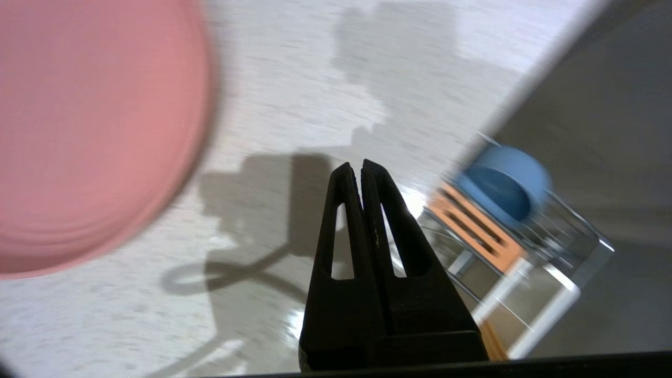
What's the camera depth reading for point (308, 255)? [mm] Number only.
199
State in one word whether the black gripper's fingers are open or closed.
Closed
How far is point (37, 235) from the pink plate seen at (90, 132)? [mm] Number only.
69
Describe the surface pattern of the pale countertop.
The pale countertop has a mottled, speckled pattern.
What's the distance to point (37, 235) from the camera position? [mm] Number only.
201
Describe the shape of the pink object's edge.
The pink object has a smooth, rounded edge.
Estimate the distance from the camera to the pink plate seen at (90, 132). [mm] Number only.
206
